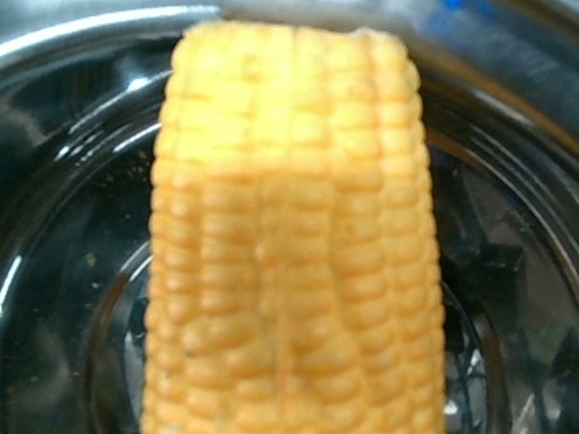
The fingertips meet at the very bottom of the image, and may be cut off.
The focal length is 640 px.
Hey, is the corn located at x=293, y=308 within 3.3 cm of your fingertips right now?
No

